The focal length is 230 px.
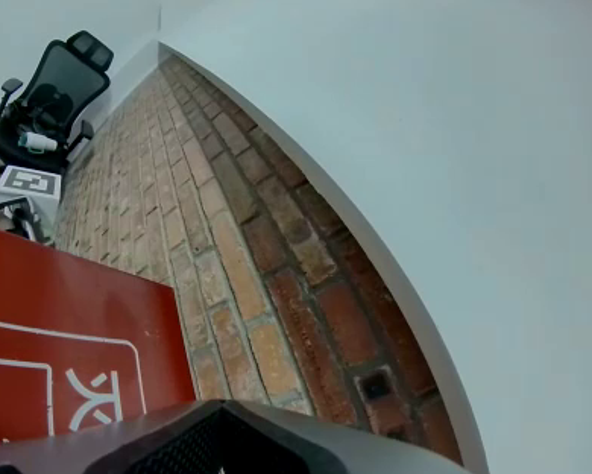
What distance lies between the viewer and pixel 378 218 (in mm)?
200

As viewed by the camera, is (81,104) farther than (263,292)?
Yes

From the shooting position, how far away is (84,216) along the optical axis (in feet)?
2.565

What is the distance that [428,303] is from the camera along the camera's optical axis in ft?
0.521

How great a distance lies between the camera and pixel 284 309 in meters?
0.333

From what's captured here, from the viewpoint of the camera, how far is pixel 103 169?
91.1 centimetres

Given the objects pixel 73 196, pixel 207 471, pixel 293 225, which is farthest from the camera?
pixel 73 196

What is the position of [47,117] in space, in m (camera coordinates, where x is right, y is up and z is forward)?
(-1.517, 0.936, 0.927)

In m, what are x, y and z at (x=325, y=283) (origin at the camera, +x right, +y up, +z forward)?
(0.044, -0.065, 0.335)

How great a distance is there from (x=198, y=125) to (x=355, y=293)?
69.1 centimetres

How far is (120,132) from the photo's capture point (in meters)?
1.059

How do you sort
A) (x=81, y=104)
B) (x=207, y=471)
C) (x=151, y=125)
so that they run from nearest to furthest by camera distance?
(x=207, y=471) < (x=151, y=125) < (x=81, y=104)

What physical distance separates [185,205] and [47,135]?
1.473 m

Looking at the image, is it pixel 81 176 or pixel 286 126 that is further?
pixel 81 176

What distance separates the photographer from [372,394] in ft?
0.817

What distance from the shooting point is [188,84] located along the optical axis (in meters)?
0.917

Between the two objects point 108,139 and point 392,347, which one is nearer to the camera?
point 392,347

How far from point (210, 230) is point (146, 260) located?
0.655 ft

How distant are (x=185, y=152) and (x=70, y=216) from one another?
908mm

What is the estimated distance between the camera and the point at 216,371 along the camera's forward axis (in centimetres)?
30.9

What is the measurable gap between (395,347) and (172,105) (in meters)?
1.135

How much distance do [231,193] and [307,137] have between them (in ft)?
0.850

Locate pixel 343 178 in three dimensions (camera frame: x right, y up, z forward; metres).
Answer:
(0.046, 0.055, 0.228)
